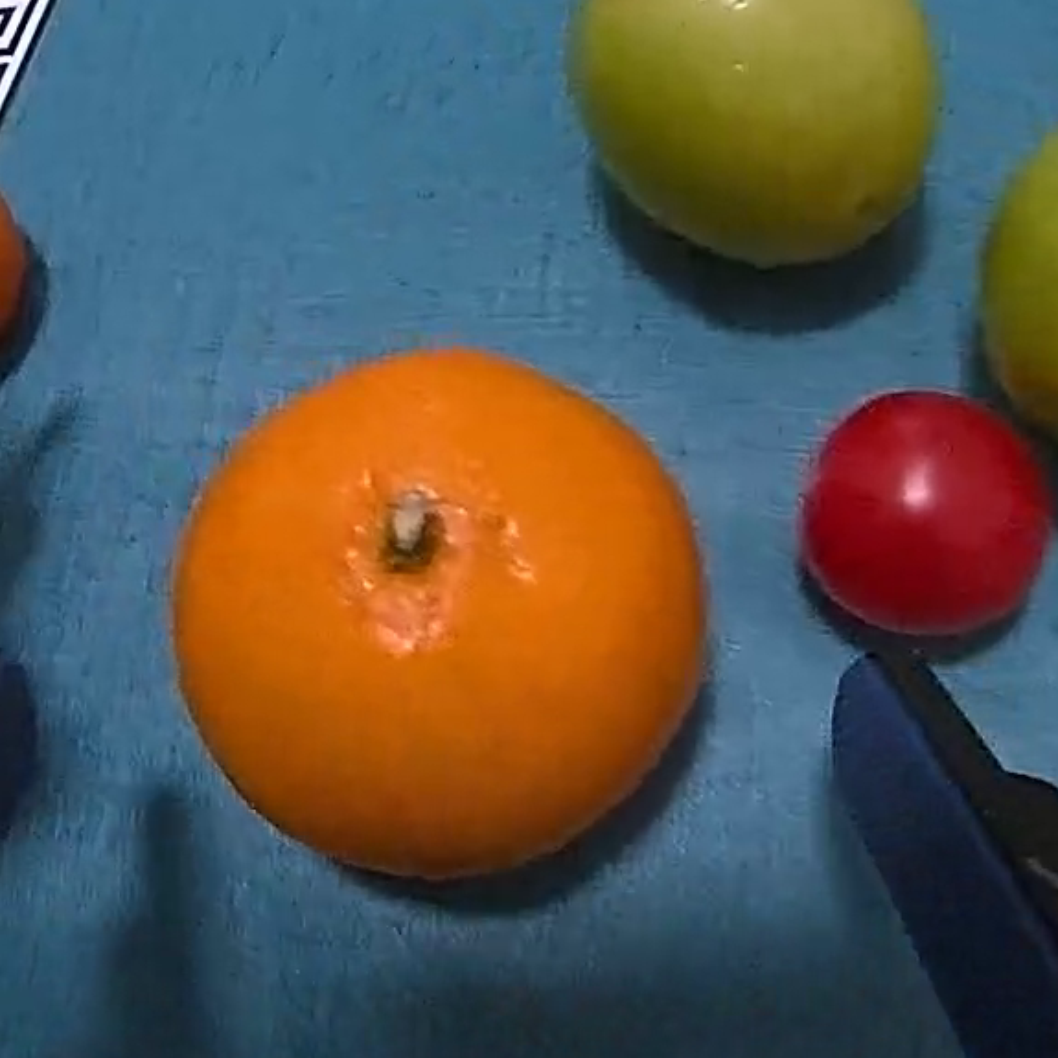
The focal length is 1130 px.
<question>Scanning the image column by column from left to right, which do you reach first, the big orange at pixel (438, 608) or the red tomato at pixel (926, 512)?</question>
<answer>The big orange</answer>
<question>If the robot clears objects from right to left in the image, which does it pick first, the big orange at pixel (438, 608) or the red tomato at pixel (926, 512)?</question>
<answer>The red tomato</answer>
